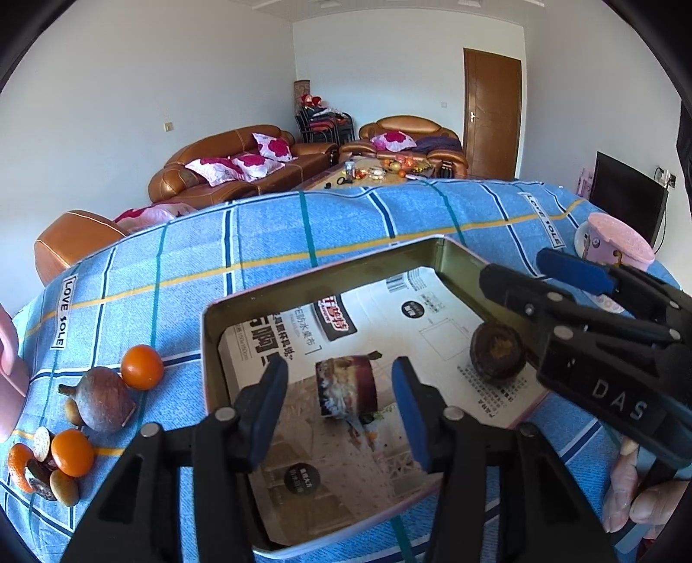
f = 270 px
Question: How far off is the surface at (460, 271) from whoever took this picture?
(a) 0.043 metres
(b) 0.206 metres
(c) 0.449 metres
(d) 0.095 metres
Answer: b

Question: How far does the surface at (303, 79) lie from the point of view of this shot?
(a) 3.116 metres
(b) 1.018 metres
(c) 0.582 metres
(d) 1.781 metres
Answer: a

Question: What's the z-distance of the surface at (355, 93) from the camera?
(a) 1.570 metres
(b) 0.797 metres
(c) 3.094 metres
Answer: c

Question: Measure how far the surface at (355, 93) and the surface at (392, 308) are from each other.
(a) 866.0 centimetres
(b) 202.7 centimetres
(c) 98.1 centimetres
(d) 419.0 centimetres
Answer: d

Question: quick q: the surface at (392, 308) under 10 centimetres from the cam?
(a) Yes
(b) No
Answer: b

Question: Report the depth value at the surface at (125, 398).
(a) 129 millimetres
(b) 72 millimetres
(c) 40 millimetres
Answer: a

